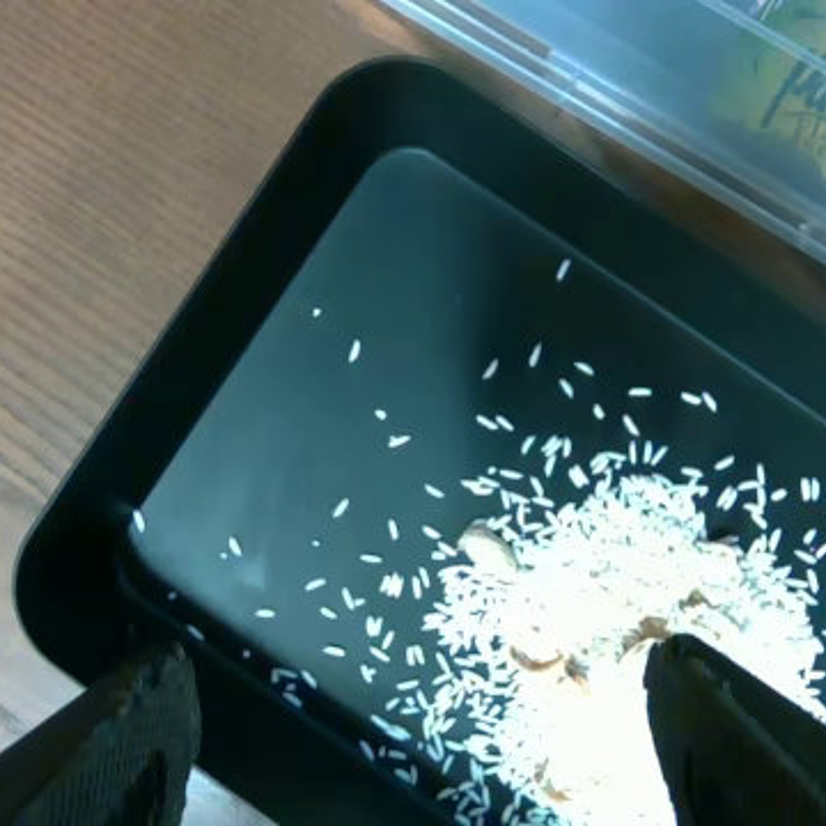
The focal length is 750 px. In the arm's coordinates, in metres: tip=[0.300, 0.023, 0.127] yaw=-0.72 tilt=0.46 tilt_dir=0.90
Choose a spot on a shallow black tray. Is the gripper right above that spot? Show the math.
Shallow black tray: at (421, 214)
Going straight down, the gripper lands at: (420, 527)
Error right in the image ≈ -0.002 m
Error up in the image ≈ 0.096 m
Image right, in the arm's axes = (cos(yaw), sin(yaw)) = (cos(-0.72), sin(-0.72)) = (0.752, -0.659)
Image up, in the arm's axes = (-sin(yaw), cos(yaw)) = (0.659, 0.752)
Move = error right × image right + error up × image up = -0.002 × (0.752, -0.659) + 0.096 × (0.659, 0.752) = (0.062, 0.074) m
Goal = tip + move = (0.300, 0.023) + (0.062, 0.074) = (0.362, 0.097) m
Distance to move = √(0.062² + 0.074²) = 0.097 m
Lined up (within 0.02 m)? 0.097 ≥ 0.02, so no
